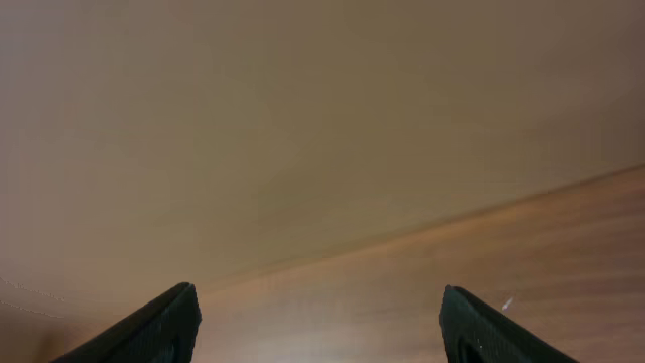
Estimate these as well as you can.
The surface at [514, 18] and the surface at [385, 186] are 0.17 m apart.
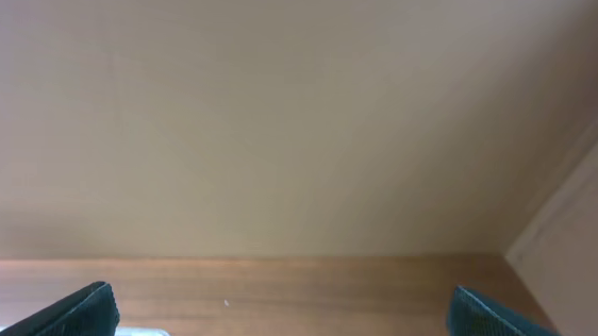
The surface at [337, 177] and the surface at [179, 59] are 0.32 m apart.
